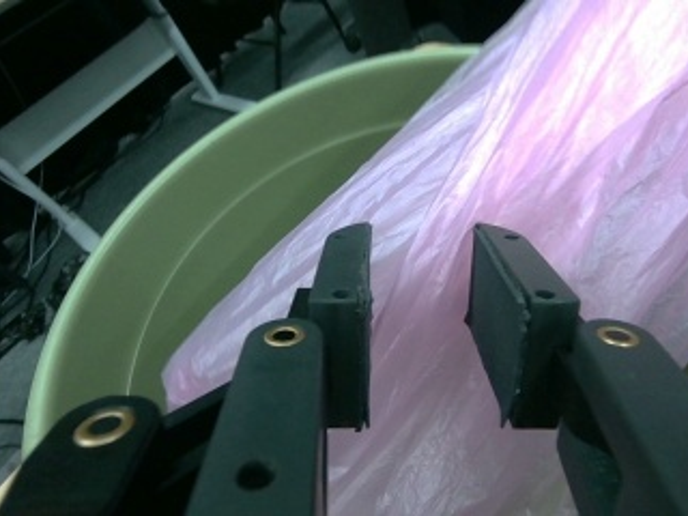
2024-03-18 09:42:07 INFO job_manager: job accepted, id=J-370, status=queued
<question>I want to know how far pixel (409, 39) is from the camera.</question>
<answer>152.7 cm</answer>
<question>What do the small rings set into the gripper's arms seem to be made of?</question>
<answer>Brass-coloured metal.</answer>
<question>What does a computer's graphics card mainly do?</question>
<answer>It renders images for display.</answer>
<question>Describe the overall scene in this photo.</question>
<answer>A dark two-jawed gripper reaches over a large, round, light green container with thin, translucent pink material draped into it. Behind it is a dim floor with some cables and a pale metal frame or furniture leg.</answer>
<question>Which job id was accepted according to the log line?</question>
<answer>J-370</answer>
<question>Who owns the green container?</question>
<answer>The photo can't show that.</answer>
